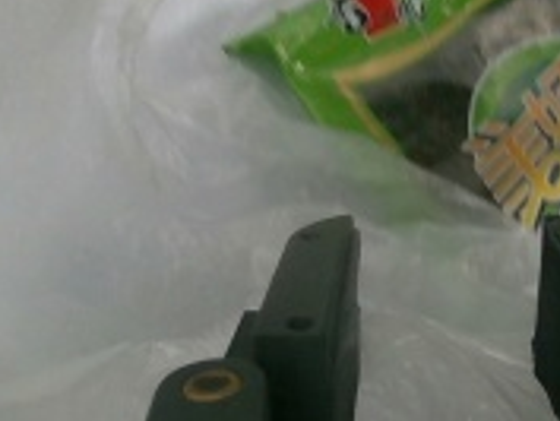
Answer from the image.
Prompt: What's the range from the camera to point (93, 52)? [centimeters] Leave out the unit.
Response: 18.8

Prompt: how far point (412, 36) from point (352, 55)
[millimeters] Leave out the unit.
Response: 15

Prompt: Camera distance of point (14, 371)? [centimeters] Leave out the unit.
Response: 16.7

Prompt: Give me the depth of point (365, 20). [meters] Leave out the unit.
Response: 0.160

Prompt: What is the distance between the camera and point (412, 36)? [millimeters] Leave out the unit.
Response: 158

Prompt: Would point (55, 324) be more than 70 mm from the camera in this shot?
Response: yes

